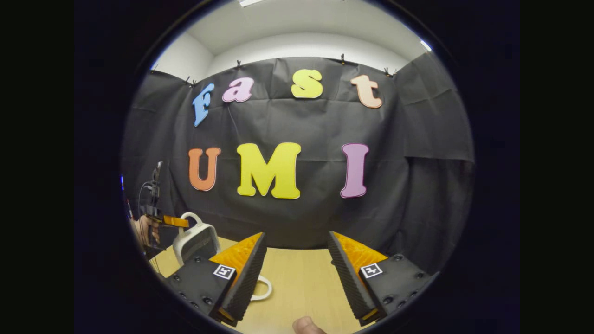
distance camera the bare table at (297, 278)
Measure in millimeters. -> approx. 586 mm
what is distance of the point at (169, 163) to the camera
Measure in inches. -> approx. 36 in
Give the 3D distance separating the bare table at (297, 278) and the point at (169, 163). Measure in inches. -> approx. 50 in
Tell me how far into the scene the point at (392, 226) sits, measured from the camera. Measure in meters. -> approx. 0.83 m
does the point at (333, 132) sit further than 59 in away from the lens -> no
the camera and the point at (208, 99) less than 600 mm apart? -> no
